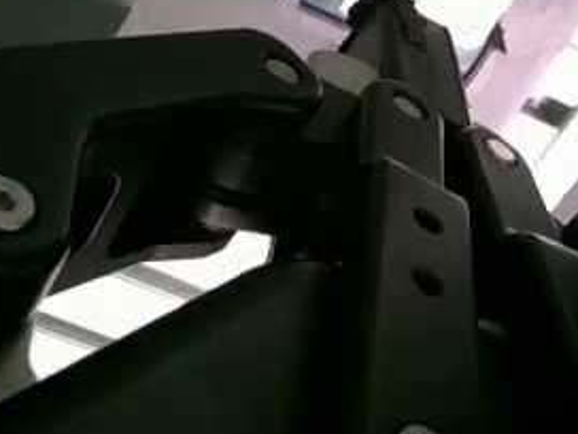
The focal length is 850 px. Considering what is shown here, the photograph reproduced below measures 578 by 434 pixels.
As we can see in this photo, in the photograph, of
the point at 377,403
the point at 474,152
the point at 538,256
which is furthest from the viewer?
the point at 474,152

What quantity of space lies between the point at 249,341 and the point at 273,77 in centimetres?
4.5

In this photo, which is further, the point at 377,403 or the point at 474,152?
the point at 474,152

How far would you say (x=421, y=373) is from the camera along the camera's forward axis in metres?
0.08

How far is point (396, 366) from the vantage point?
0.07m

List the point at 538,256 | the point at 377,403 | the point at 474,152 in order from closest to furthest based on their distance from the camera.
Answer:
the point at 377,403
the point at 538,256
the point at 474,152

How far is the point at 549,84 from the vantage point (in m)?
0.23

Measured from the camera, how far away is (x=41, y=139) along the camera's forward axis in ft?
0.28

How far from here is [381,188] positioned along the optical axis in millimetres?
98

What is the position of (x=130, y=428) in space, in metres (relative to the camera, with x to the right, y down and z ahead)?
(-0.012, 0.016, 0.069)

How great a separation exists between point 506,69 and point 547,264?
0.447 feet

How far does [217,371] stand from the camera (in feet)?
0.25

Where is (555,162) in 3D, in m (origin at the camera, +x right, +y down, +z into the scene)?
(0.080, -0.016, 0.250)

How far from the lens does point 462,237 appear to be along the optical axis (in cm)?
9.8

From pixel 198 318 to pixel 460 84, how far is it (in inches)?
3.21

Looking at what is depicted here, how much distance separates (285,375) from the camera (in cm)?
7.9

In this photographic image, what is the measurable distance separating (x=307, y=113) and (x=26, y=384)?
0.05 metres

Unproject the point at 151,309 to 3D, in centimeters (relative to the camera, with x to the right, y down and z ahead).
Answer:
(-4.8, 3.2, 30.6)

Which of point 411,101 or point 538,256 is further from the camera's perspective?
point 411,101

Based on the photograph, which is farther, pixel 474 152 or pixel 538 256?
pixel 474 152

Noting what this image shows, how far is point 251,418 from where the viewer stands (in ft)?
0.24

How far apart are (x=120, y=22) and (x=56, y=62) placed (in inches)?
5.01

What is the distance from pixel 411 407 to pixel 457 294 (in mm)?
19
